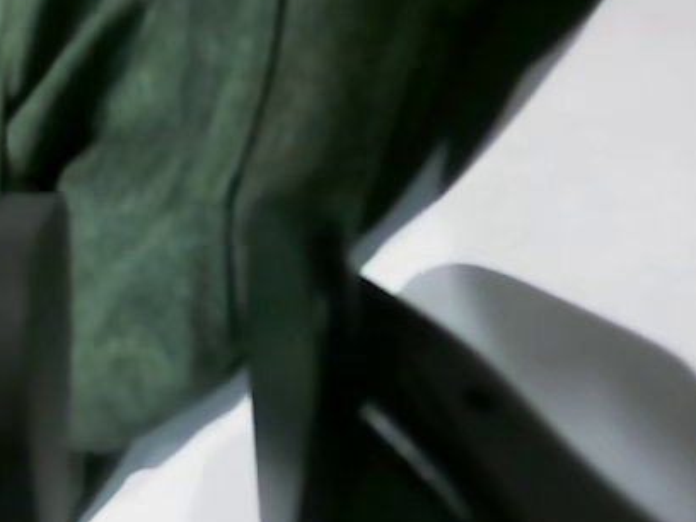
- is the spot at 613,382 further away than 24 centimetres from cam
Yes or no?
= No.
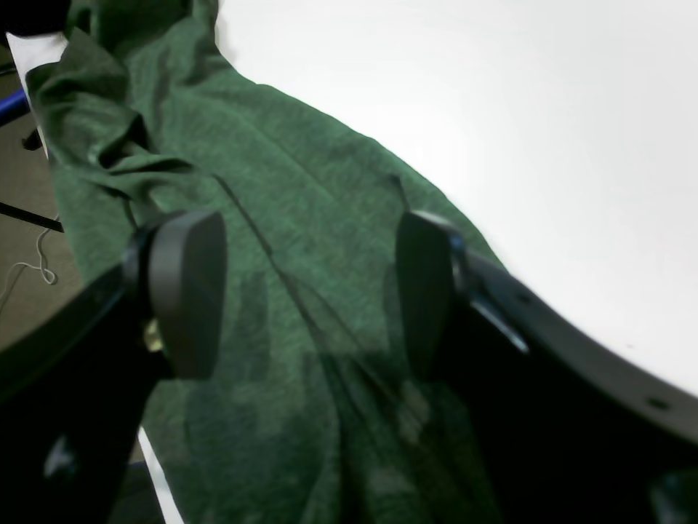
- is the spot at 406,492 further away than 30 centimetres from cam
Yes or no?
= No.
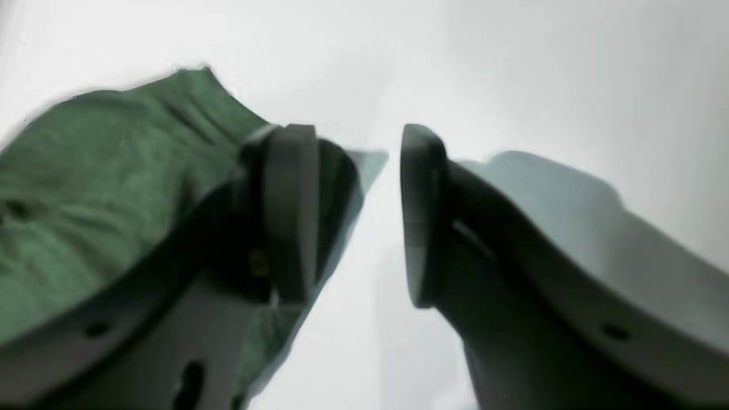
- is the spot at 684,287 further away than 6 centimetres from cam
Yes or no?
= Yes.
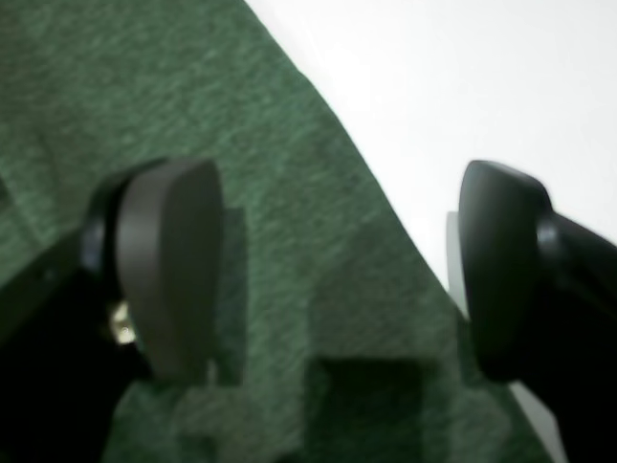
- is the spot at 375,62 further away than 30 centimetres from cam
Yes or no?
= No.
